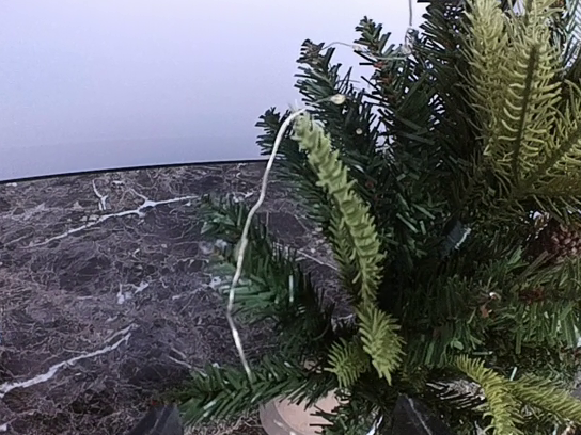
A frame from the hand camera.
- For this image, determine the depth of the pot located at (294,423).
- About 27.5 cm from the camera.
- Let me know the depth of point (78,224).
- Approximately 42.2 cm.
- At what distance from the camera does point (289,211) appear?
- The camera is 58.4 cm from point (289,211).
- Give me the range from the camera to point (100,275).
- Estimated at 37.9 cm.
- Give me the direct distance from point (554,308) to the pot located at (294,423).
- Roughly 24.1 cm in a straight line.
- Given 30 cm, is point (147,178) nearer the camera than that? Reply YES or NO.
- NO.
